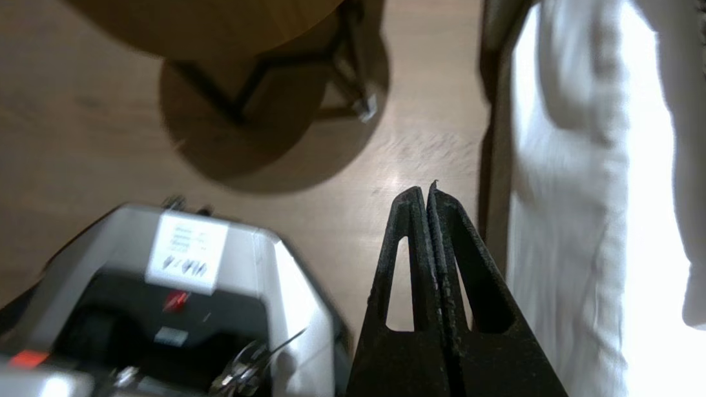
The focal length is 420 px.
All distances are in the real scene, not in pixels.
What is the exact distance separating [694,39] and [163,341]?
28.62 inches

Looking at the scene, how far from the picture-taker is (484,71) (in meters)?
0.808

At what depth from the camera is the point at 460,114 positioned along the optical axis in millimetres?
801

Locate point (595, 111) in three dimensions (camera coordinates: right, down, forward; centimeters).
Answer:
(18.7, -6.7, 31.0)

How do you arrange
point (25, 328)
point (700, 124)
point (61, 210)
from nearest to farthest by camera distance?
1. point (700, 124)
2. point (25, 328)
3. point (61, 210)

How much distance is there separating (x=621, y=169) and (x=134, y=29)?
47.8 centimetres

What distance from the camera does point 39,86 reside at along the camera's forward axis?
0.927 metres

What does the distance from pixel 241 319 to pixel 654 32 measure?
23.94 inches

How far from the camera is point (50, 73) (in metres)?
0.931

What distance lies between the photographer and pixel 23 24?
3.191ft

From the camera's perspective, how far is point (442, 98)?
2.660 feet

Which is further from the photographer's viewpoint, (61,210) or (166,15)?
(61,210)

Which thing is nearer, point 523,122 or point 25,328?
point 523,122

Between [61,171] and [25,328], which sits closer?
[25,328]

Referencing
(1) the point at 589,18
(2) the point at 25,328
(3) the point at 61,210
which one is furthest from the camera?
(3) the point at 61,210

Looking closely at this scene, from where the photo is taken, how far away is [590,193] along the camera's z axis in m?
0.301

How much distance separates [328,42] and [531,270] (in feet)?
2.063

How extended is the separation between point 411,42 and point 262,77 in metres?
0.310

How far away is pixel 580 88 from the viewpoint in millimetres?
339

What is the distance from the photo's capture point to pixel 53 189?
2.933ft

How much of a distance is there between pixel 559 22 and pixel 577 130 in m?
0.140

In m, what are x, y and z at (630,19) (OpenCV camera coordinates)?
(0.198, -0.128, 0.286)

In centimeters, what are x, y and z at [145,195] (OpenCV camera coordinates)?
(-41.7, -0.5, 86.2)
